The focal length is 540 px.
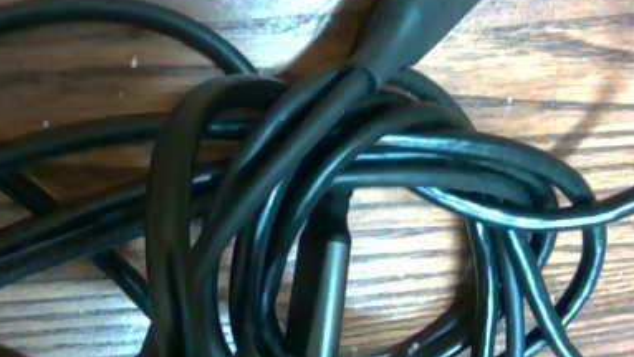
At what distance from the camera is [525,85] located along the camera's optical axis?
0.120m

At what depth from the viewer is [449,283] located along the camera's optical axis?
0.130m

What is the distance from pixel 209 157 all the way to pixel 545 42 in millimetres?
76

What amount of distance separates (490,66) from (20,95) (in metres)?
0.093

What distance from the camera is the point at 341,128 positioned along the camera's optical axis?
0.298 feet

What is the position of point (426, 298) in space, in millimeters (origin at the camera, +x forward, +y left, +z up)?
(129, -26, -29)

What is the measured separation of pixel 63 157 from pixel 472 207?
3.07 inches

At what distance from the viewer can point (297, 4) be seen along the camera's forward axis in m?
0.102

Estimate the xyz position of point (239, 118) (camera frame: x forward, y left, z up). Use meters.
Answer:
(0.097, 0.014, 0.011)

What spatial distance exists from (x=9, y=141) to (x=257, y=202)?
0.047 metres

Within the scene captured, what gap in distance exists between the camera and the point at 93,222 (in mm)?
97

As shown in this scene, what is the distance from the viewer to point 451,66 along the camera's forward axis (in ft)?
0.374

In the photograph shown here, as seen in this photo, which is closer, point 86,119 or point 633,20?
point 86,119

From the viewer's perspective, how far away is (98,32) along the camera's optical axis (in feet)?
0.308

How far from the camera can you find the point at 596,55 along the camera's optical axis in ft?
0.403

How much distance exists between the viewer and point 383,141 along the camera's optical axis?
0.092 m

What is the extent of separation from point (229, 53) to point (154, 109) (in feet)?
0.057

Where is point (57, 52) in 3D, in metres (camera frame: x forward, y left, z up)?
(0.093, 0.046, 0.022)

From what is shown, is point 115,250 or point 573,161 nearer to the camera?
point 115,250
